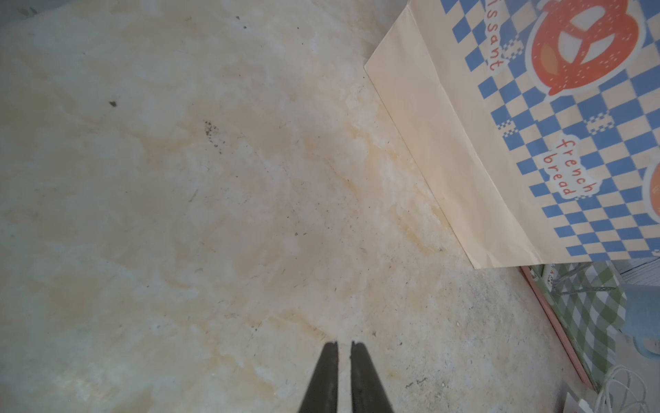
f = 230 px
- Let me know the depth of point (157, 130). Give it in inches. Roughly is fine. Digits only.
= 6
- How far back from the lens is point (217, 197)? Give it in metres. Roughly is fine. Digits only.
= 0.17
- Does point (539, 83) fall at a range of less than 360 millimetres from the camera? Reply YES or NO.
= YES
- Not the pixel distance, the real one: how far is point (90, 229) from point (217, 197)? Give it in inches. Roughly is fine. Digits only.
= 3
